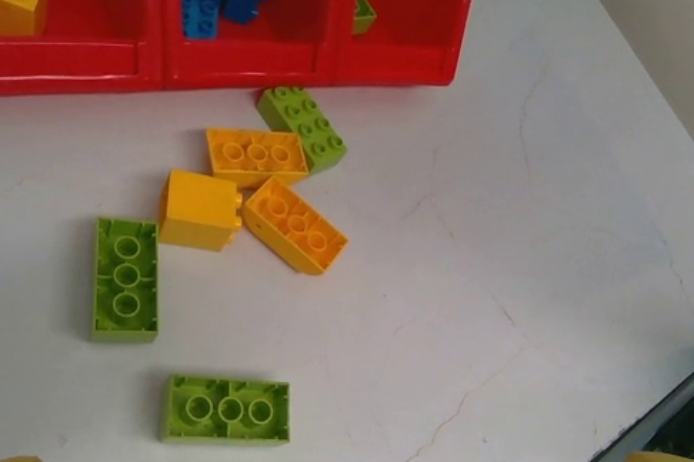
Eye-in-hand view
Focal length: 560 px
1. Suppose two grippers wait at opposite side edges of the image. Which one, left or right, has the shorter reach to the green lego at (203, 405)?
left
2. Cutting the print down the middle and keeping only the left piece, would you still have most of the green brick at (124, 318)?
yes
